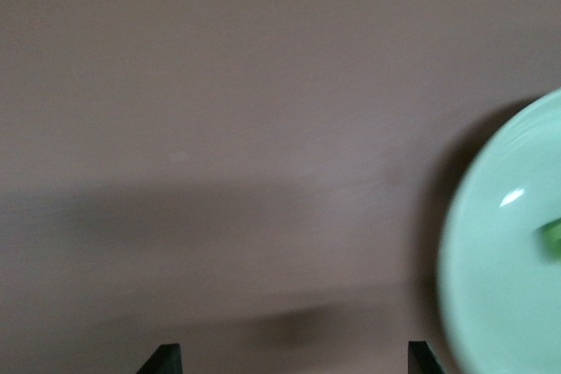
<question>Where's the green plate located at (496, 346) relative to the claw, left or right?</question>
<answer>Right</answer>
<question>In the approach direction, what's the distance between the fingertips and the green plate located at (496, 346)?</question>
<answer>Roughly 4.9 centimeters</answer>
